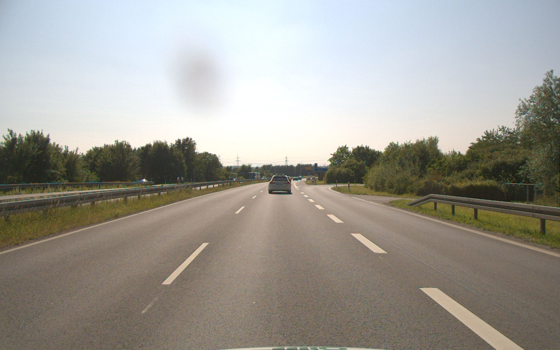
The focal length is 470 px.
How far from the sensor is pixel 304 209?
20.6 meters

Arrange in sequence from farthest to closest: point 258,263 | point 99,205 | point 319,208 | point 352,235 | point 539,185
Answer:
1. point 539,185
2. point 319,208
3. point 99,205
4. point 352,235
5. point 258,263

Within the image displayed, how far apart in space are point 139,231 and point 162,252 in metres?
3.57

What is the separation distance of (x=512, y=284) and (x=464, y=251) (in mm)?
2979

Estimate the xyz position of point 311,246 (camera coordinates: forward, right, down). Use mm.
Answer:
(10131, 576, 1521)

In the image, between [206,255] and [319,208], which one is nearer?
[206,255]

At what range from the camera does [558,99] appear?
34197mm

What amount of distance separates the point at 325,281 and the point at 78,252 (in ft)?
17.0

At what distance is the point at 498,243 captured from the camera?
36.0ft

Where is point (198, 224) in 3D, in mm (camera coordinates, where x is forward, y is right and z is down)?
(14456, -2648, 1517)

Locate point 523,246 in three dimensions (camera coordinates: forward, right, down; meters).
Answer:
(10.54, 5.35, 1.58)

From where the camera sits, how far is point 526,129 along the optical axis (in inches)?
1390

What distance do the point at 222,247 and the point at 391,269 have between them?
3.69 m

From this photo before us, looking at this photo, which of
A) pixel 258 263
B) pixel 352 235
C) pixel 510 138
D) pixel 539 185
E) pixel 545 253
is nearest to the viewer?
pixel 258 263

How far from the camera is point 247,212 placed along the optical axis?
1918 cm

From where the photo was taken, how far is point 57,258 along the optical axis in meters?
8.47

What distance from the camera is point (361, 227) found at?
14144 millimetres

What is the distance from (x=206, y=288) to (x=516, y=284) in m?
4.42

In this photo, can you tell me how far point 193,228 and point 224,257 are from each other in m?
4.81

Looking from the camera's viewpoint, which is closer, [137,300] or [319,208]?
[137,300]

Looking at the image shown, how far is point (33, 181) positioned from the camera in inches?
1851

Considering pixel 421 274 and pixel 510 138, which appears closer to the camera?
pixel 421 274

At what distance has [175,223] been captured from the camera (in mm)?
14702
